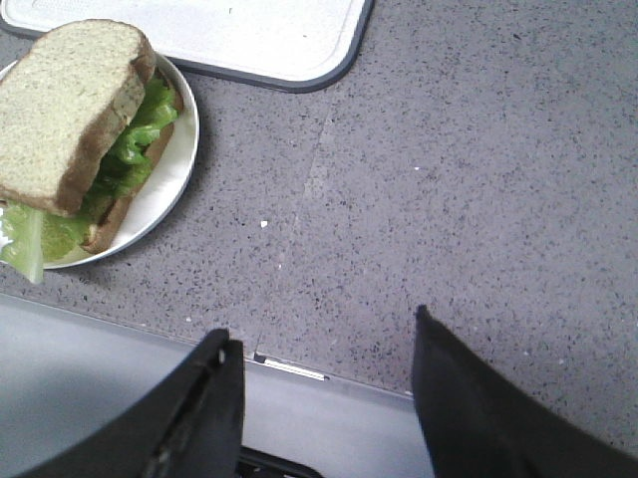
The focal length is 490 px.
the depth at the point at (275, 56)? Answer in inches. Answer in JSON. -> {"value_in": 14.8}
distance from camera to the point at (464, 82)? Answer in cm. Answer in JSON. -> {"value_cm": 36.2}
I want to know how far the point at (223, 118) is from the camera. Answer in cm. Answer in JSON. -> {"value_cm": 36.9}
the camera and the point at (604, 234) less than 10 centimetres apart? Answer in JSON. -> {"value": false}
